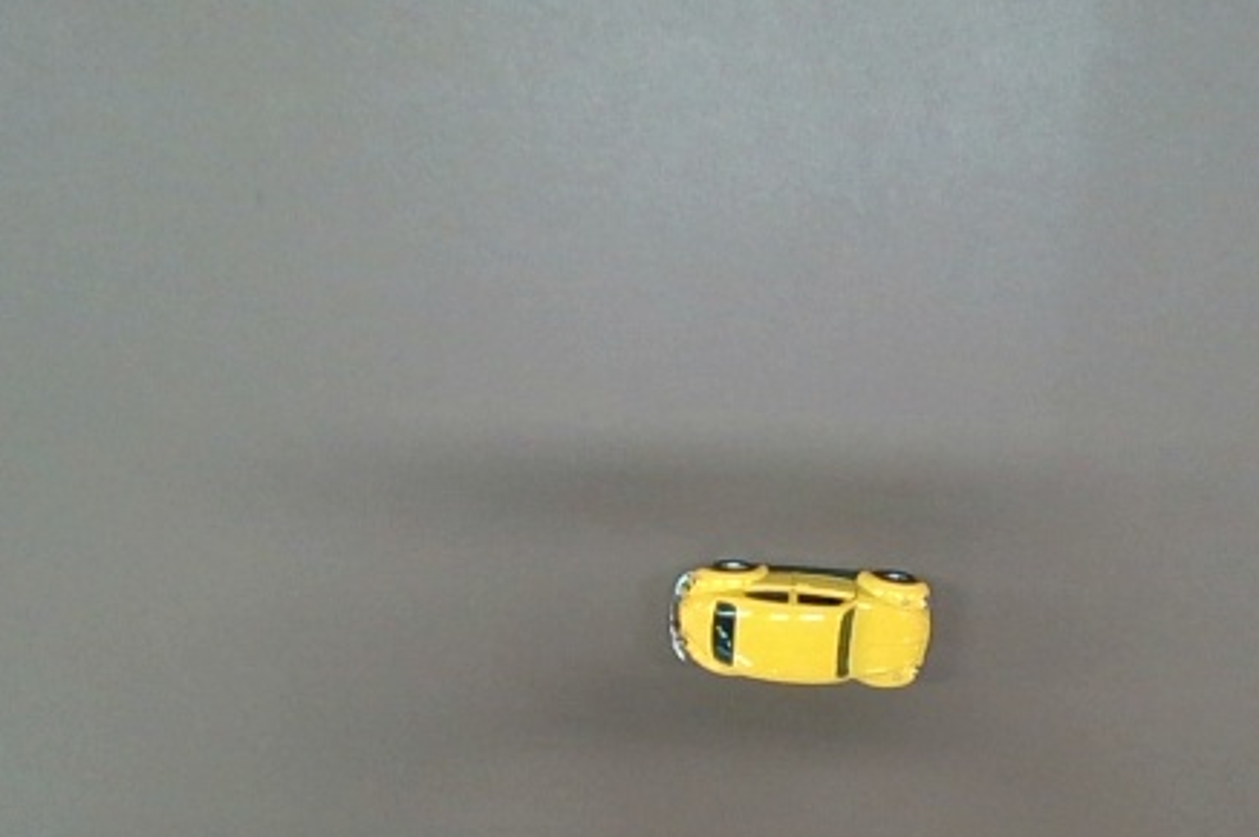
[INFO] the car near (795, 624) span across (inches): 1.9
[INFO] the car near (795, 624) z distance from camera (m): 0.452
